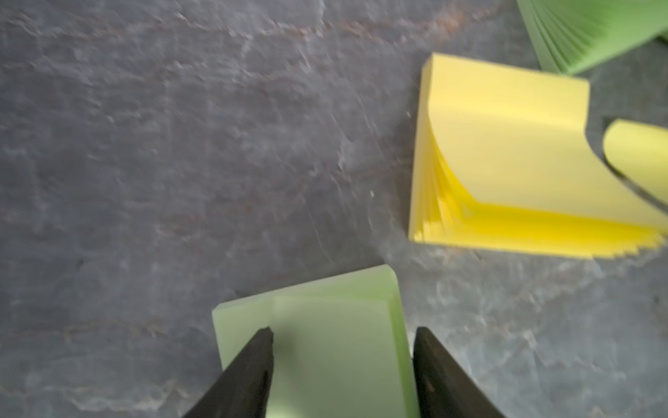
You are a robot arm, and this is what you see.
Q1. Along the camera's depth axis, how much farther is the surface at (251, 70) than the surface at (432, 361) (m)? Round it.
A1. Something like 0.03 m.

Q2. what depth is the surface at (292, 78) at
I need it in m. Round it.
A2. It's about 0.11 m away.

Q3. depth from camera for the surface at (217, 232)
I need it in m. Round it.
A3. Maybe 0.10 m.

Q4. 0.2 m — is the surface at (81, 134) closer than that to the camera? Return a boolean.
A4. True

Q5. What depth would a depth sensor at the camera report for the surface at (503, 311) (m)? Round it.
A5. It's roughly 0.12 m from the lens.

